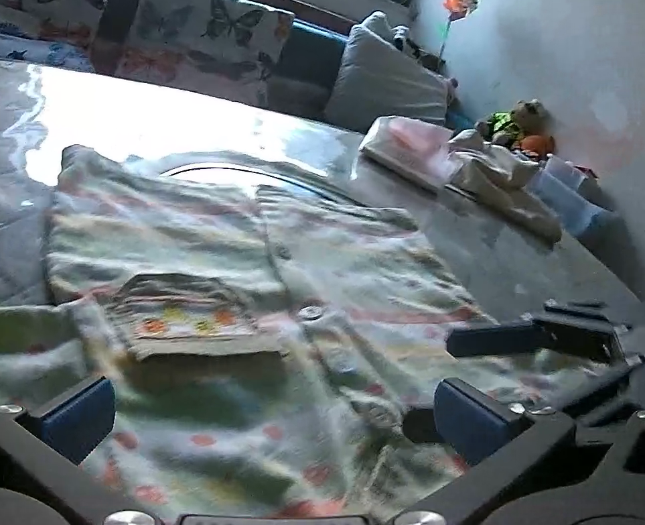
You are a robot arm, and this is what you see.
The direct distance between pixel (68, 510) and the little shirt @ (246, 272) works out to 0.269 m.
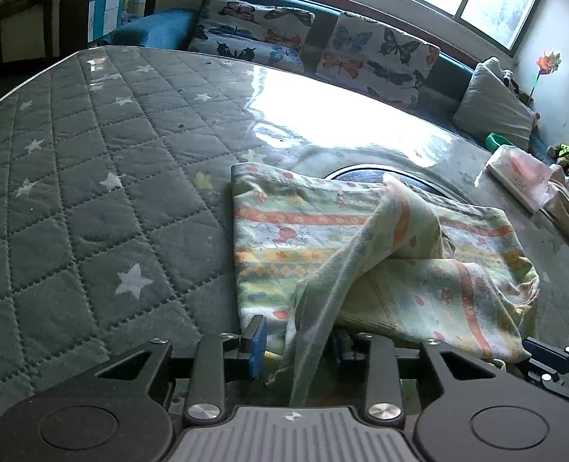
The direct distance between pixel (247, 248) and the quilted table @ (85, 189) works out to 0.147 m.
